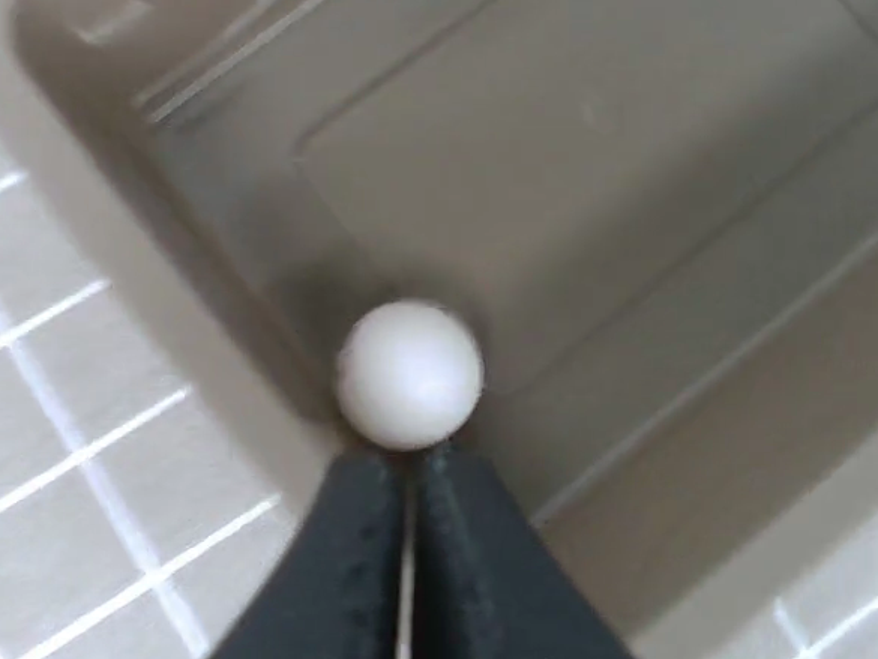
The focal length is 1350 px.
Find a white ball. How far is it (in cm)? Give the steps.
Position in the image: (413, 359)
Edge pixels: (410, 300), (410, 449)
Span in the image = 449 - 300 = 149 px
Physical span ≈ 4.0 cm
Distance from the camera = focal length × physical span / span in the image = 1350 × 4.0 / 149 = 36.2 cm
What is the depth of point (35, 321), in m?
0.393
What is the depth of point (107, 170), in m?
0.320
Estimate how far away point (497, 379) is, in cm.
40.0
